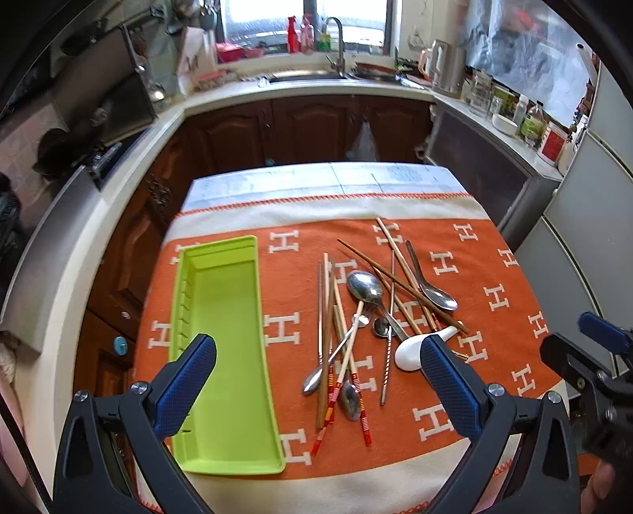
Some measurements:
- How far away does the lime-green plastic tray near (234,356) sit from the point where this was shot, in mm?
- roughly 283 mm
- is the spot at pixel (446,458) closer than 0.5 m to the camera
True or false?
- true
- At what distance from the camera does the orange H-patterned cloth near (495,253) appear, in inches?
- roughly 15.1 in
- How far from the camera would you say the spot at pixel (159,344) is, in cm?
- roughly 28.4 cm
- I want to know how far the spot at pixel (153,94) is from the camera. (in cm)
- roughly 66.3 cm
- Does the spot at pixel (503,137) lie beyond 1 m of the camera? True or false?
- false
